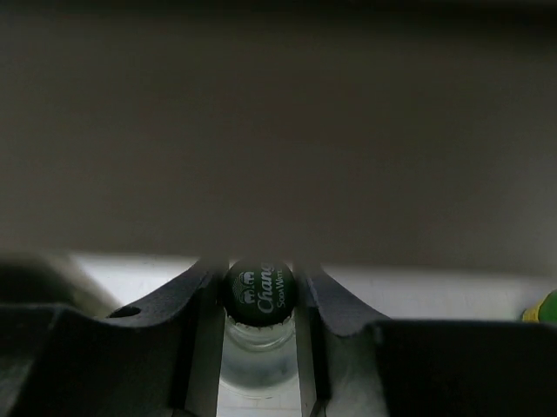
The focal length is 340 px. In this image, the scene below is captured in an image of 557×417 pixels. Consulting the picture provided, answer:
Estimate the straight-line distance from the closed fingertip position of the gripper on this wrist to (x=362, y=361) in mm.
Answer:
119

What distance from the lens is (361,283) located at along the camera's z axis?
0.30 meters

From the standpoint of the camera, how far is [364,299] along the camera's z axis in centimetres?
29.3

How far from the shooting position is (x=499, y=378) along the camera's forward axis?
0.03 meters

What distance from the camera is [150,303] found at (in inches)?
3.14

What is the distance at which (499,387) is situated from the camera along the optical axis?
3.1 cm

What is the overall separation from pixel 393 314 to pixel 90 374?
0.29m

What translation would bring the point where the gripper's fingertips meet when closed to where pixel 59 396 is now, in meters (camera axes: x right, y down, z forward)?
(-0.013, -0.002, -0.121)

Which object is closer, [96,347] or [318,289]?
[96,347]

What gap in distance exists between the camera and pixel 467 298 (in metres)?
0.30

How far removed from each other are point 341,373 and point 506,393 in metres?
0.02

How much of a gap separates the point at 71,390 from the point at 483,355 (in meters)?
0.04

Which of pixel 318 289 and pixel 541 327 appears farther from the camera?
pixel 318 289

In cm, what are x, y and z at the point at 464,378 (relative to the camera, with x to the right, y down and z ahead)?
(1.7, 1.6, 3.1)

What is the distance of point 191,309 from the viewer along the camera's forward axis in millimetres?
77

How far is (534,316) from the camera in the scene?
261 millimetres

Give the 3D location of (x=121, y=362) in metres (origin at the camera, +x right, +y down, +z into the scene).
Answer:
(-0.014, 0.014, 0.030)

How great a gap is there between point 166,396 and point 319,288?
6.2 cm

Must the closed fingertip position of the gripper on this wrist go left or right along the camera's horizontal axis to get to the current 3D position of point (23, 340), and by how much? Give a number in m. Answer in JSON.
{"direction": "left", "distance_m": 0.018}

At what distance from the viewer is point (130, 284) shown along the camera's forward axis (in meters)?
0.34

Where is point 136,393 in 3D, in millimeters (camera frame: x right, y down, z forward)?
(-12, 16, 29)

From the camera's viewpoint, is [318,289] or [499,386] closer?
[499,386]

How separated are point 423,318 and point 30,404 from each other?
0.119 ft
